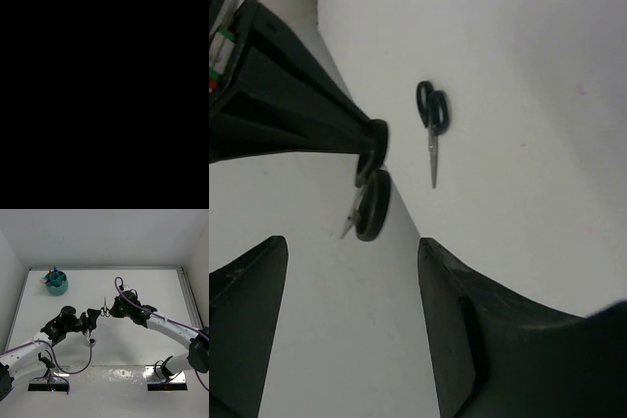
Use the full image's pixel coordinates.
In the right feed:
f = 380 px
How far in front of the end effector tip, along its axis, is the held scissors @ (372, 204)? Roughly 1.3 in.
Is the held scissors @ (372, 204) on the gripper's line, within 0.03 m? Yes.
